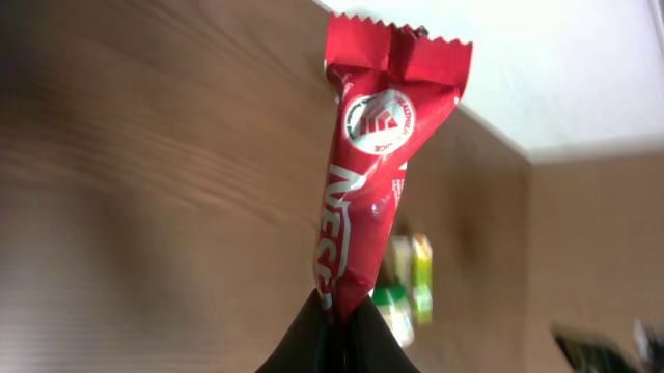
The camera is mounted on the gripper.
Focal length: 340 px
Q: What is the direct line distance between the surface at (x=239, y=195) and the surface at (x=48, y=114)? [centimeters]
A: Close to 20.3 cm.
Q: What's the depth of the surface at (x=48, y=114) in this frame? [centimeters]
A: 30.9 cm.
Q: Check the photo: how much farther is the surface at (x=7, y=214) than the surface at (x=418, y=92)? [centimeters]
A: The surface at (x=7, y=214) is farther by 21.8 cm.
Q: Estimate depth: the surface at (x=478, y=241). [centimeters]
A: It's roughly 82.6 cm from the lens.
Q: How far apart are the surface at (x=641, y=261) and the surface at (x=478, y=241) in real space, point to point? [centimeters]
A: Roughly 43.5 cm.
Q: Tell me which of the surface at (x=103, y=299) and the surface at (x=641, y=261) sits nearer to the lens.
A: The nearer one is the surface at (x=103, y=299).
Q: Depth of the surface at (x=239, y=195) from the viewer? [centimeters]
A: I'd say 42.8 cm.
